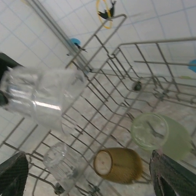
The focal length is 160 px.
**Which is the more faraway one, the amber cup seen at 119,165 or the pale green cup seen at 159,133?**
the amber cup

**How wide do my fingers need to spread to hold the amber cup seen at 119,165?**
6.5 centimetres

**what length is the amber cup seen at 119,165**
9.8 centimetres

